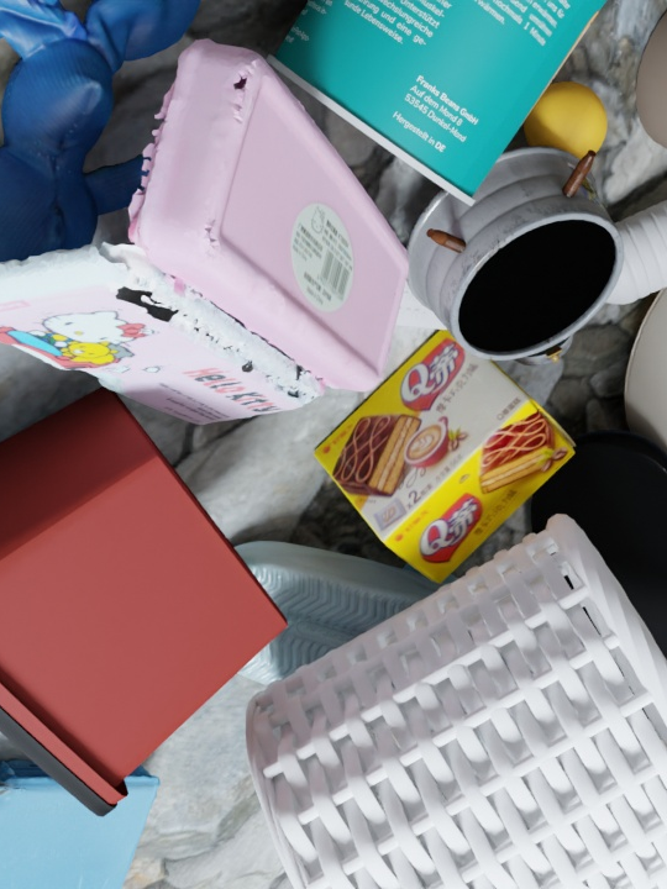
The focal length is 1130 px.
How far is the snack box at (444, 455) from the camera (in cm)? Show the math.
Opposite edges: (368, 525), (514, 380)
Physical size ≈ 10.9 cm
Apparent size = √((514 − 368)² + (525 − 380)²) = 206 px
Depth = focal length × physical size ÷ apparent size = 1130 × 10.9 ÷ 206 = 59.8 cm
